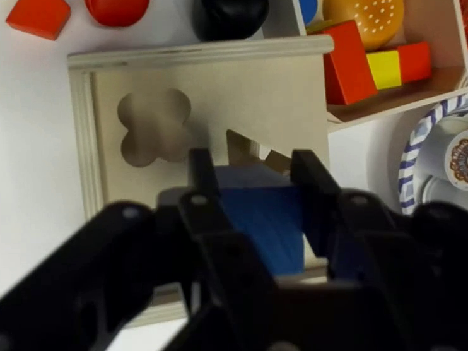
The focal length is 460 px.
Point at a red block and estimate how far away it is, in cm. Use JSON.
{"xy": [348, 77], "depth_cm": 35.4}
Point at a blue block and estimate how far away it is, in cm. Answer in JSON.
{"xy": [261, 209], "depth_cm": 15.3}
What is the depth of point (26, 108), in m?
0.349
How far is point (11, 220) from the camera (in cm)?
35.2
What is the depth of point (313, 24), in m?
0.382
